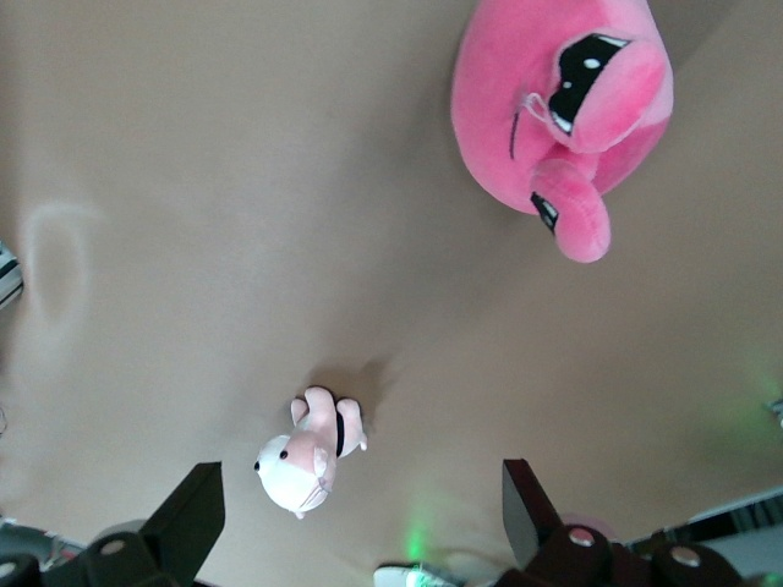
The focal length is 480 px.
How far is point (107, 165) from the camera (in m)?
0.527
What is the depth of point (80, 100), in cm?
48.0
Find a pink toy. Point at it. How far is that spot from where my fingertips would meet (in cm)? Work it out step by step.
Where the fingertips would meet: at (363, 467), depth ≈ 16.4 cm
Pink toy: at (560, 94), depth ≈ 24.5 cm
Ahead = object depth - fingertip depth = 24.5 - 16.4 = 8.1 cm
Right of the fingertips ≈ 9.7 cm
Down from the fingertips ≈ -16.4 cm
Straight-line distance = √(ahead² + right² + down²) = √(8.1² + 9.7² + (-16.4)²) = 20.7 cm
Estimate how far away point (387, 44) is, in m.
0.407
